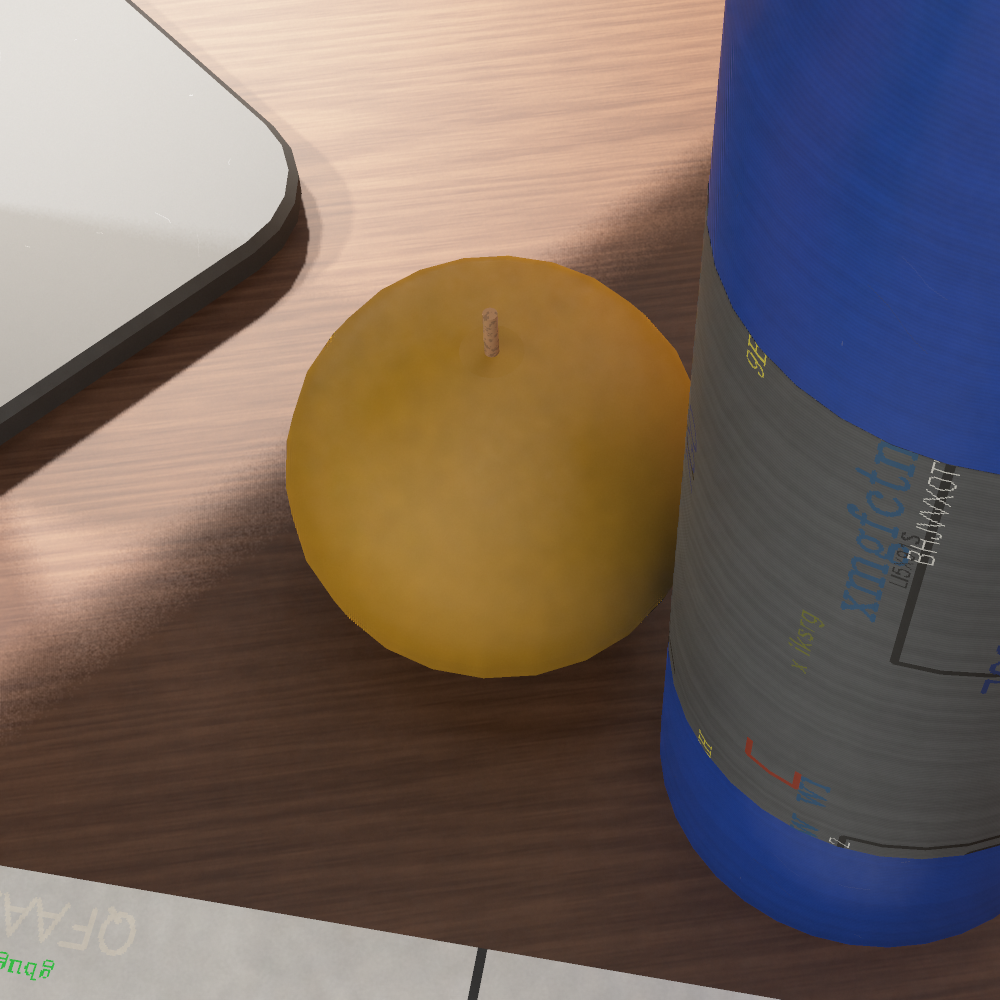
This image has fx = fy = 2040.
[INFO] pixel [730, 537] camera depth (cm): 27.7
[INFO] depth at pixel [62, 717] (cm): 38.4
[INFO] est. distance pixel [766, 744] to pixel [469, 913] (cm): 7.8
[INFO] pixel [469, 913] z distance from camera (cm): 36.1
